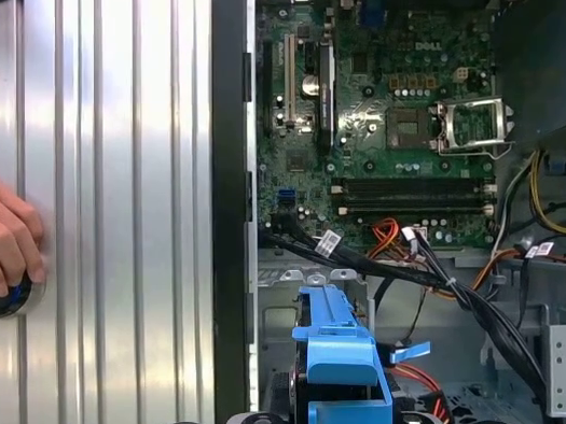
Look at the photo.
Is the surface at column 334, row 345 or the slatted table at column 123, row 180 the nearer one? the surface at column 334, row 345
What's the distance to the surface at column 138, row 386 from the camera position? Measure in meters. about 0.435 m
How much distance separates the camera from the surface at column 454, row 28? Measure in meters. about 0.427 m
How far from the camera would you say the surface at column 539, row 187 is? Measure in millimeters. about 424 mm
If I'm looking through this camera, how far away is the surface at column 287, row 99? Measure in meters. about 0.413 m
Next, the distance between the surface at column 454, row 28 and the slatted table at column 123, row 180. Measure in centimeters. about 36.9 cm
